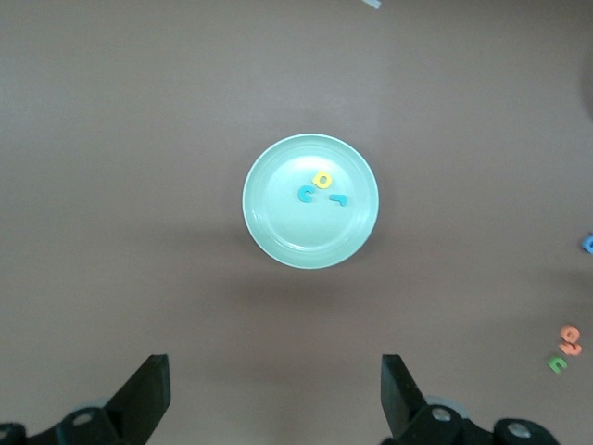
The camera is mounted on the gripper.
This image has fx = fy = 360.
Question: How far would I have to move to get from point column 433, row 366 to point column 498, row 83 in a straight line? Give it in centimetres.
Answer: Around 45.4 cm, point to point.

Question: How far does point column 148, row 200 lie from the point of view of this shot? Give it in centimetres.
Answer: Around 54.2 cm.

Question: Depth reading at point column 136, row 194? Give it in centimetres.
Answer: I'd say 54.0 cm.

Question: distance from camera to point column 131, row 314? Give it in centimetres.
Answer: 57.3 cm.

